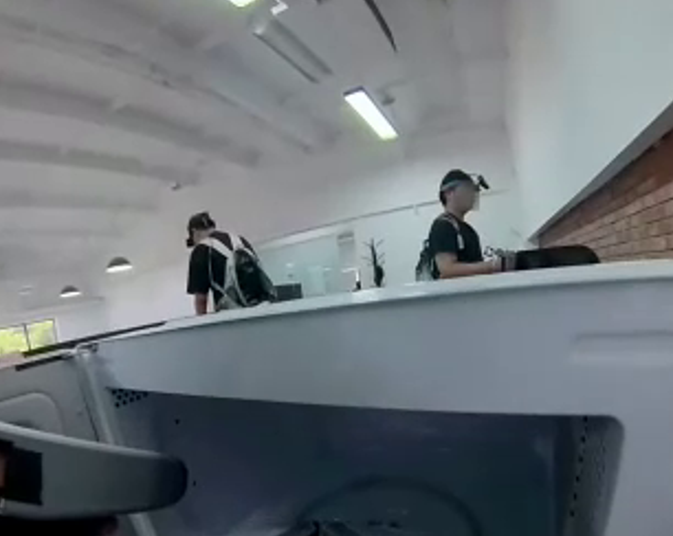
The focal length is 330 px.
How far off is the disc at <388, 510> from whoever took this picture, in metres? Just the number.
=> 0.25
If you measured from the camera, how much farther would the spot at <133, 242> be than the spot at <240, 407>, in metres? Just the number.
=> 4.68
How distant is the disc at <388, 510> from the spot at <174, 77>, in metres? Just the number.
=> 3.77
Depth reading at the spot at <260, 216>, in metres? Just the number.
=> 5.26
Quick one: depth of the spot at <440, 58>, in metres? Just the number.
=> 3.01
How far from the camera would you say the spot at <174, 77> is, in metres? Just the number.
=> 2.96
